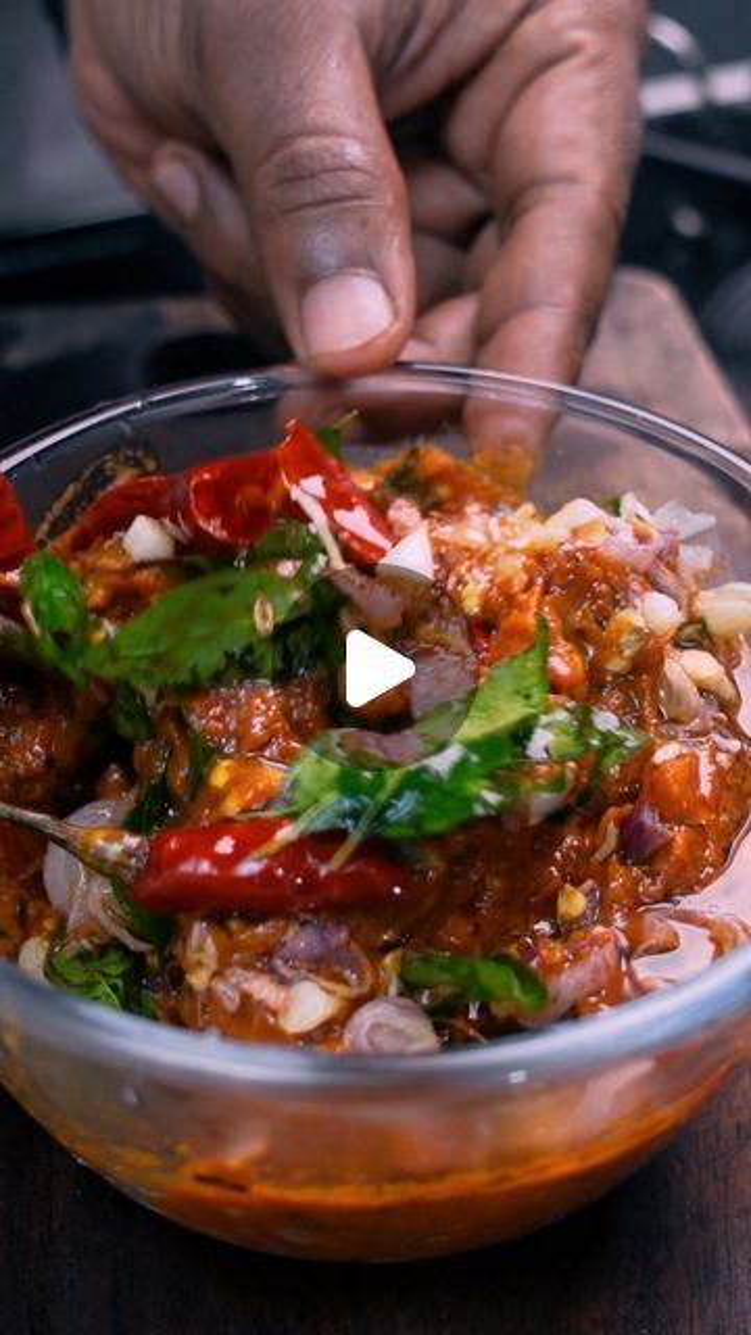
How far from the green curry leaf at column 474, row 979 is point column 197, row 1056, in cm? Tell me briefly.

Roughly 4.6 centimeters in a straight line.

What's the camera depth reading for point column 430, row 618, in cm? Tell me briefly.

Somewhere near 41.5 centimeters.

What is the Euclidean distance between point column 430, row 618 and point column 247, row 151, in cm? Tell me briefly.

Estimated: 16.8 centimeters.

I need to know which of the green curry leaf at column 474, row 979 and point column 247, row 151 is farther from the camera. Tell me briefly.

It would be point column 247, row 151.

How far into the scene is point column 197, row 1056, counting from the camera, in cm? Tell me briefly.

Maybe 34.9 centimeters.

Where along the depth axis is point column 180, row 737, counting from the camera, in cm? Tell me briefly.

Looks like 39.9 centimeters.

